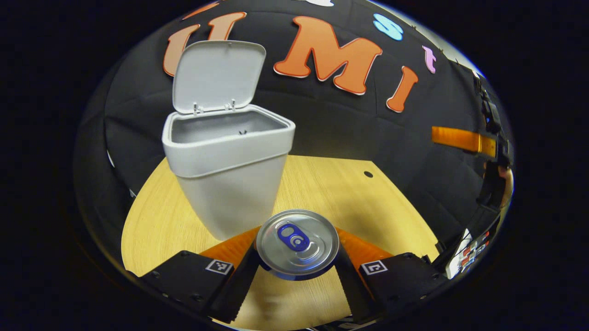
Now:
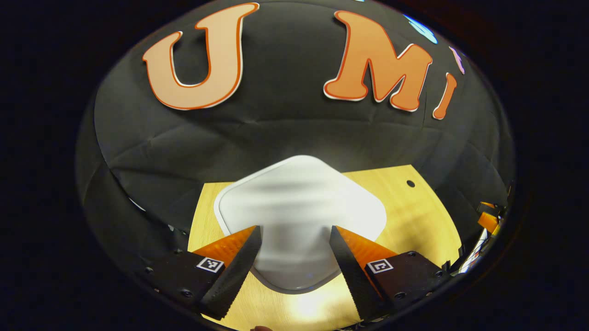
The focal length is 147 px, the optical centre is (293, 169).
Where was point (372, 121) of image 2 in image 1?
[318, 98]
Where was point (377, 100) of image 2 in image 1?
[320, 79]
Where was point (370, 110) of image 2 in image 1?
[315, 88]
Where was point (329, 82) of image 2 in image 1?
[278, 62]
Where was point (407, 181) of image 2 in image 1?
[365, 171]
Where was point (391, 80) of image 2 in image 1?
[333, 64]
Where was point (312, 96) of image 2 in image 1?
[267, 73]
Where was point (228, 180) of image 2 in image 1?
hidden
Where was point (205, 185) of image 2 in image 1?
hidden
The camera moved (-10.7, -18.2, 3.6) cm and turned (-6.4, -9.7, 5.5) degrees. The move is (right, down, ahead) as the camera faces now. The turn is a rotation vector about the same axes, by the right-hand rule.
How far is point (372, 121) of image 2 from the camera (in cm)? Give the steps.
Same point in image 1: (318, 98)
Lens distortion: too large to triangulate
Depth ≈ 38.1 cm
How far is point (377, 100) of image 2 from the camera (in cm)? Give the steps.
Same point in image 1: (320, 79)
Lens distortion: too large to triangulate
Depth ≈ 31.0 cm
